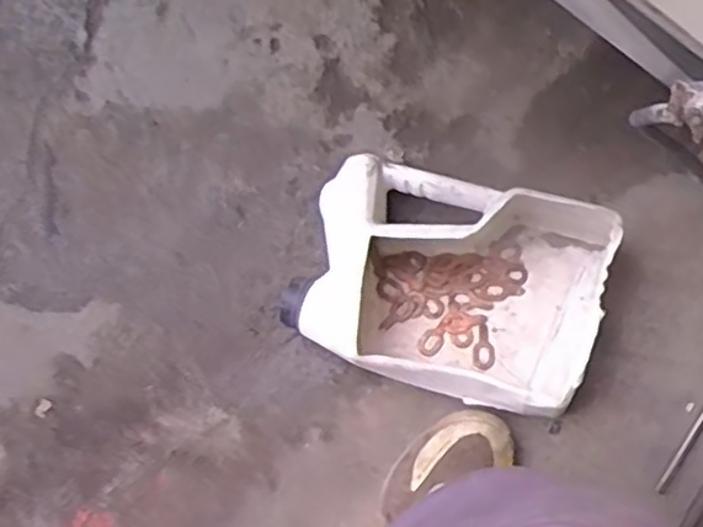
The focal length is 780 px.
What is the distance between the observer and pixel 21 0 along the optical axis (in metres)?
0.901

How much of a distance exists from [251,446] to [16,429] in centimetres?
24.1

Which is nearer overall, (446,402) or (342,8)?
(446,402)

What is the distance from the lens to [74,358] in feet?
2.767

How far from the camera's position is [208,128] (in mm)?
843

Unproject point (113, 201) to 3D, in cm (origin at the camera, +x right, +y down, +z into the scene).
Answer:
(-25.0, -6.6, 87.3)

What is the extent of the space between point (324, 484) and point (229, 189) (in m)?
0.320

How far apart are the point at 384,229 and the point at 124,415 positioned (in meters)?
0.334

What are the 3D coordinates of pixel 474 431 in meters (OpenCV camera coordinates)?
(0.116, 0.159, 0.725)

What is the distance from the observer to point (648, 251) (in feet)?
2.557

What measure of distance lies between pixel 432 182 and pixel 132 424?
0.396 metres

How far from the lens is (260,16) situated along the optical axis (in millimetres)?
878

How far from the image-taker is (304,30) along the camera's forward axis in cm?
90.5

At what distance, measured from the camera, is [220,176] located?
85.9 cm

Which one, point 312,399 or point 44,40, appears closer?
point 312,399

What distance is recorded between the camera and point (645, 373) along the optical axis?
761mm

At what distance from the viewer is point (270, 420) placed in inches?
31.99

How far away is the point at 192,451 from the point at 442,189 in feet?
1.203

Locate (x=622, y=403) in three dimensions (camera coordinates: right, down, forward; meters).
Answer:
(0.274, 0.142, 0.761)

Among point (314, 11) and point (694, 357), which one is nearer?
point (694, 357)

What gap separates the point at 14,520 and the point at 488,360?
0.499 metres
